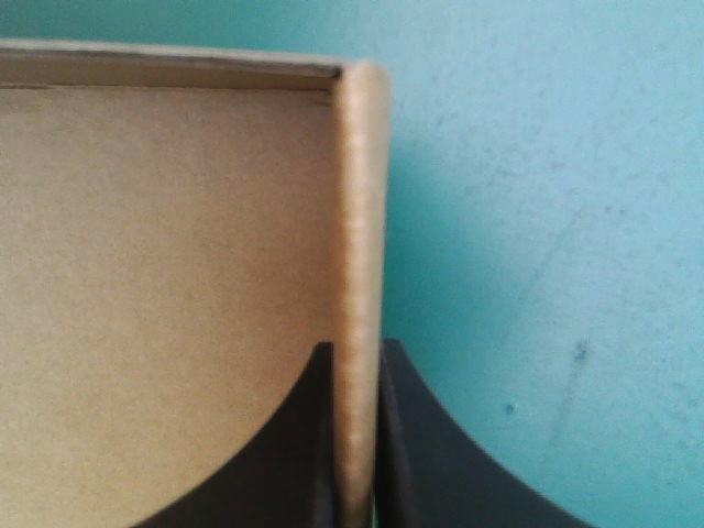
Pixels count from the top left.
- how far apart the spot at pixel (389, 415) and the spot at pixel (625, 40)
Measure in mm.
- around 192 mm
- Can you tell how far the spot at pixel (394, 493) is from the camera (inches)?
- around 2.6 in
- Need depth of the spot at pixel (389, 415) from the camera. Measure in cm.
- around 8.8 cm
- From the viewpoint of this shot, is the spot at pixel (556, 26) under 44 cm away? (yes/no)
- yes
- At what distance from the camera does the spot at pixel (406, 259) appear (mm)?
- around 234 mm
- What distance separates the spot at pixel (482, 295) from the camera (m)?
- around 0.231 m
